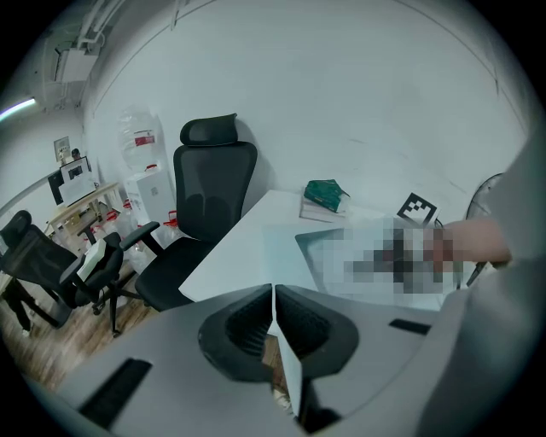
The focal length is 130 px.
### Which one is closer up, the surface at 289,242 or the surface at 198,130?
surface at 289,242

### Which one is closer up, the surface at 203,294 or the surface at 268,134?
surface at 203,294

### Which one is closer up, the surface at 346,126 or the surface at 208,288?
surface at 208,288

### camera to the surface at 264,114 distance pls
In metres, please. Number only.
0.541

